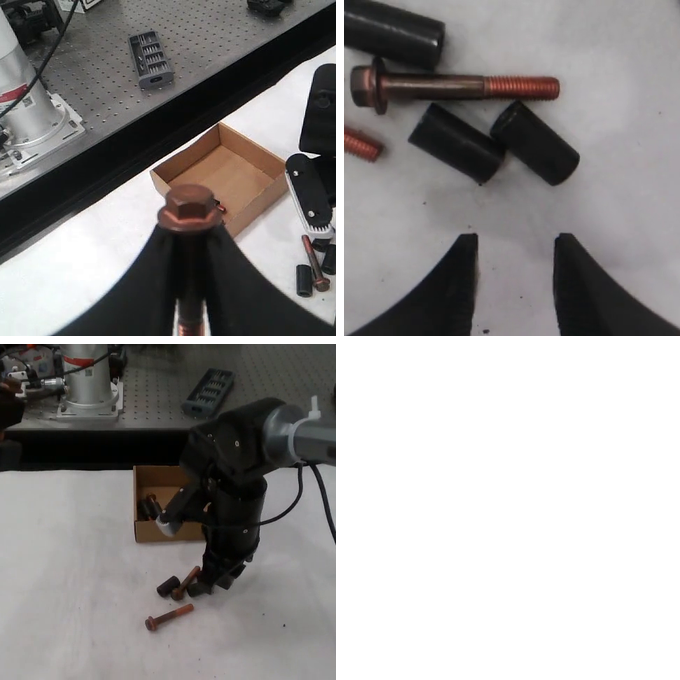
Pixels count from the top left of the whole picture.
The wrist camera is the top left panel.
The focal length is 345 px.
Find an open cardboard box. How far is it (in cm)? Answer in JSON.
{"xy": [257, 200], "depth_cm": 46.2}
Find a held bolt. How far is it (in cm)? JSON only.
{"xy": [185, 208], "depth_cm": 10.0}
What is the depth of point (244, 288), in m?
0.076
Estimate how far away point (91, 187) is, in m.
0.607
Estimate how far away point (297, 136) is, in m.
0.585
